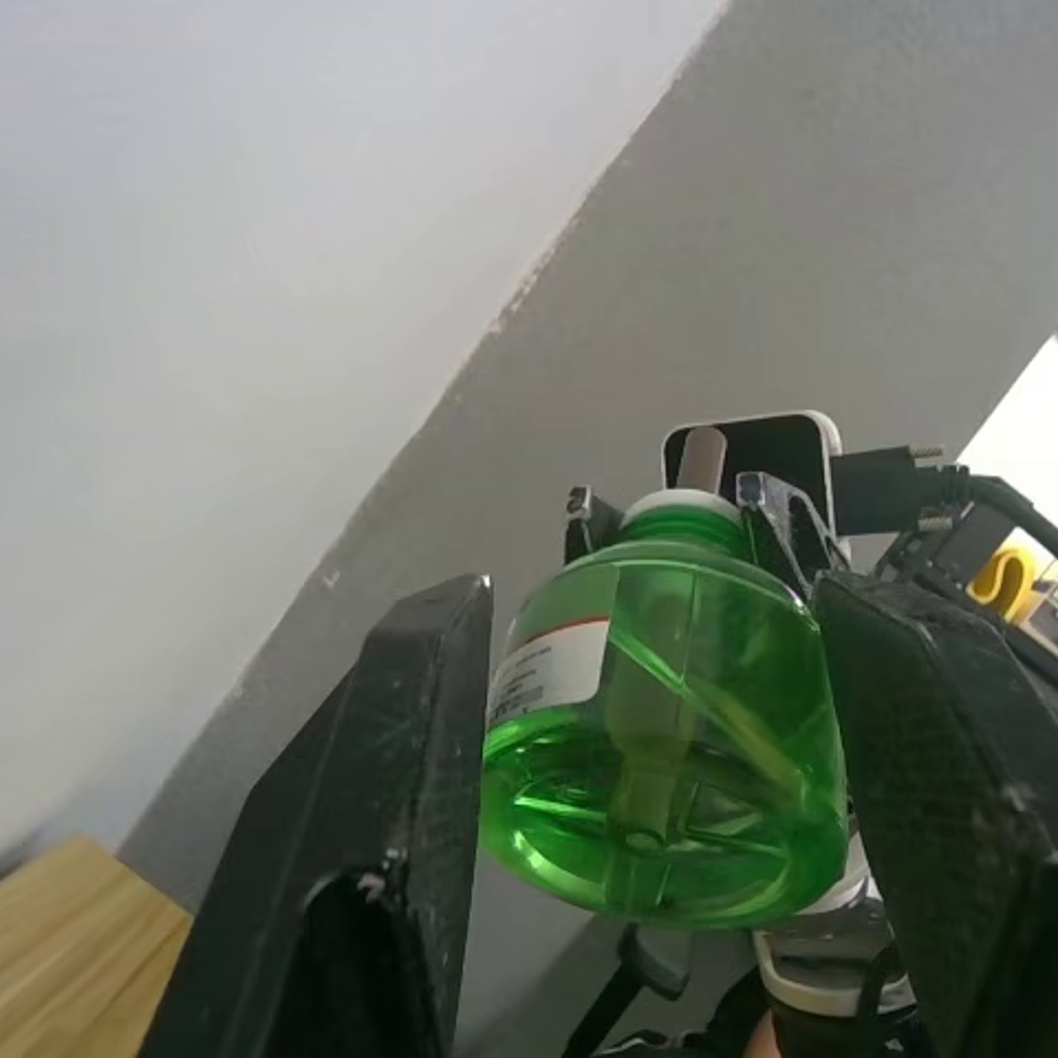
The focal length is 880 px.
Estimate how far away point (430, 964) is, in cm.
6.2
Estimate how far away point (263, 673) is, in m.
0.677
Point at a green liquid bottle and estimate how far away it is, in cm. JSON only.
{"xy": [666, 776], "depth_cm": 9.8}
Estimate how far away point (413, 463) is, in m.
0.661
